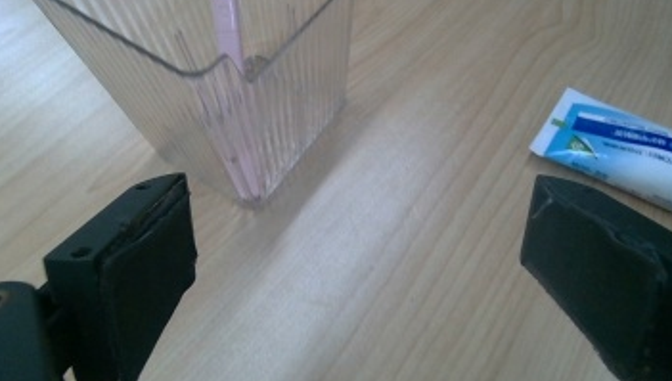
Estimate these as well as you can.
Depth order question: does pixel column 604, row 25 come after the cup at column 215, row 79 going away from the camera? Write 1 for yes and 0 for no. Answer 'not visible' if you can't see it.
1

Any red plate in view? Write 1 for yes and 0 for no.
0

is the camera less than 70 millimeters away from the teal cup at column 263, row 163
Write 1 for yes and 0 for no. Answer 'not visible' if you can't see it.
not visible

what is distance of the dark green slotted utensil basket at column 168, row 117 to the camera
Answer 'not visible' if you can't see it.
not visible

